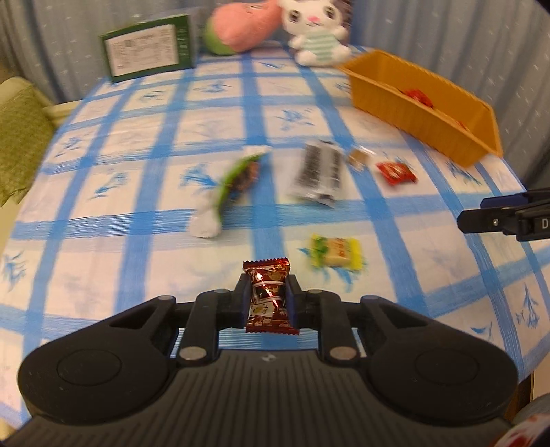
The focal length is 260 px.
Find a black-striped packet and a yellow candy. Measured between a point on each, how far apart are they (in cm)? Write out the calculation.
Black-striped packet: pixel (320, 174), depth ≈ 24.8 cm
Yellow candy: pixel (337, 253), depth ≈ 20.6 cm
Difference in the image plane ≈ 7.2 cm
Depth difference = 24.8 - 20.6 = 4.2 cm
Distance = √(difference in the image plane² + depth difference²) = √(7.2² + 4.2²) = 8.3 cm
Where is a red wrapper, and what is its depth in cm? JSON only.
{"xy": [395, 172], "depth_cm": 26.4}
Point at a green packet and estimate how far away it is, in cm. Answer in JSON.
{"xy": [237, 182], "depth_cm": 23.6}
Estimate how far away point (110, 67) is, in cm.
41.7
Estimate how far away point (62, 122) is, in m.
0.828
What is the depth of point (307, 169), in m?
0.255
